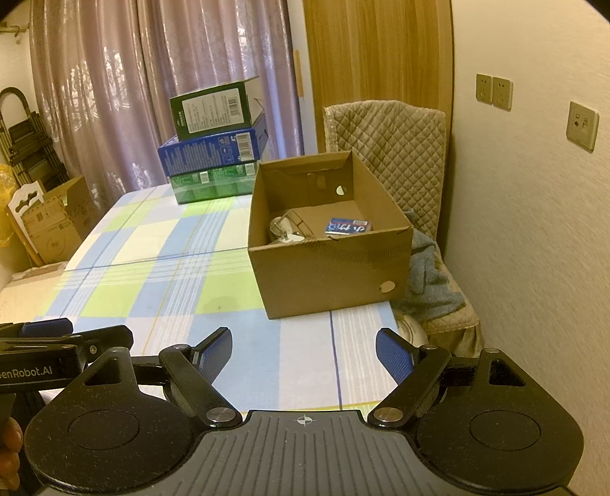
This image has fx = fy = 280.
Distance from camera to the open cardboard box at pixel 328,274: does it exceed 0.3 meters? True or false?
true

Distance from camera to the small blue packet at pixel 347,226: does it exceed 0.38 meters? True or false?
true

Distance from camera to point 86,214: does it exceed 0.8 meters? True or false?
true

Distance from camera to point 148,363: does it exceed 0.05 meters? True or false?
true

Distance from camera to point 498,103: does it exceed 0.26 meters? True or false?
true

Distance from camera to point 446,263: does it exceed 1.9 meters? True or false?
false

